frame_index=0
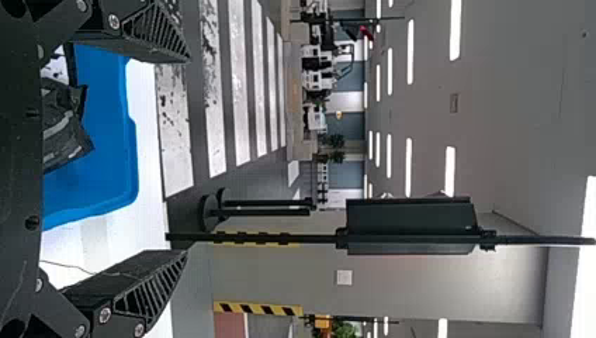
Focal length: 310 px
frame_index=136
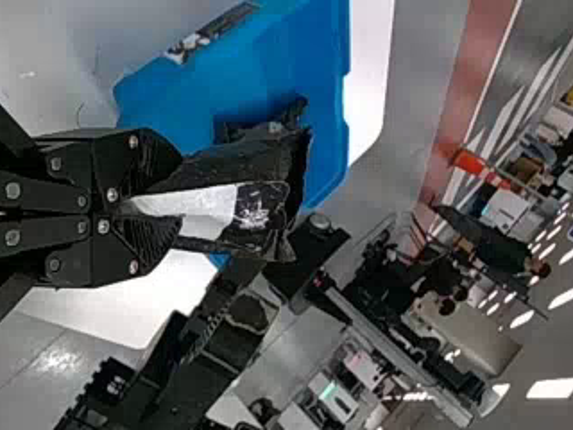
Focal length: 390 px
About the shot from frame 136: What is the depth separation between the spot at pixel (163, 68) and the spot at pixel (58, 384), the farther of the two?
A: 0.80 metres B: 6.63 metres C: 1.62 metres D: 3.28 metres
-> C
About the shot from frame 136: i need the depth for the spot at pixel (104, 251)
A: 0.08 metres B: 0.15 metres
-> B
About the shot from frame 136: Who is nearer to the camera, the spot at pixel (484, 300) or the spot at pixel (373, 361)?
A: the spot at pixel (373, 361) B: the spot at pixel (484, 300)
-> A
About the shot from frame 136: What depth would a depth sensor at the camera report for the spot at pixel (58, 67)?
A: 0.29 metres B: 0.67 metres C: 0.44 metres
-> A
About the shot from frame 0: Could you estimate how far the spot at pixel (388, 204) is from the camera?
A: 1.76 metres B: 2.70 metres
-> A
